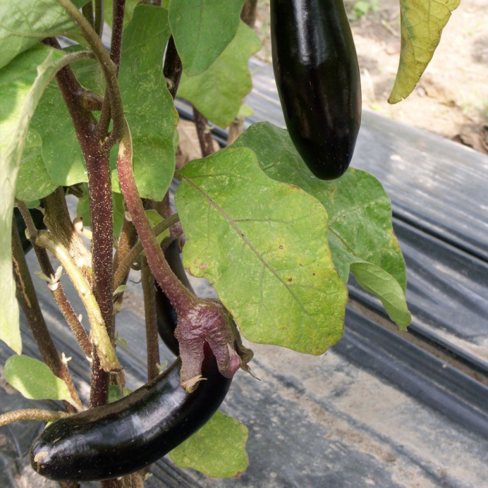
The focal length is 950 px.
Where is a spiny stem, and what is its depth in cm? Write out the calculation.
Location: (146, 231)
Edges: (126, 121), (181, 313)
Apparent span = √((181 − 126)² + (313 − 121)²) = 200 px
True span ≈ 11.8 cm
Distance = focal length × true span ÷ apparent span = 950 × 11.8 ÷ 200 = 56.0 cm
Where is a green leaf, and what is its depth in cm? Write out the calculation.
Location: (262, 251)
Edges: (199, 159), (326, 348)
Apparent span = √((326 − 199)² + (348 − 159)²) = 228 px
True span ≈ 14.4 cm
Distance = focal length × true span ÷ apparent span = 950 × 14.4 ÷ 228 = 60.0 cm
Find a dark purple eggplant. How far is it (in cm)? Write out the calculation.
Location: (128, 427)
Edges: (35, 470), (230, 381)
Apparent span = √((230 − 35)² + (470 − 381)²) = 214 px
True span ≈ 14.4 cm
Distance = focal length × true span ÷ apparent span = 950 × 14.4 ÷ 214 = 63.9 cm
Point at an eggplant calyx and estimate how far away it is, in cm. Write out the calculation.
Location: (215, 336)
Edges: (195, 387), (208, 299)
Apparent span = √((208 − 195)² + (387 − 299)²) = 89 px
True span ≈ 5.6 cm
Distance = focal length × true span ÷ apparent span = 950 × 5.6 ÷ 89 = 59.8 cm
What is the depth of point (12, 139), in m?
0.462
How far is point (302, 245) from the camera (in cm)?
59.9
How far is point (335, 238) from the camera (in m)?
0.677
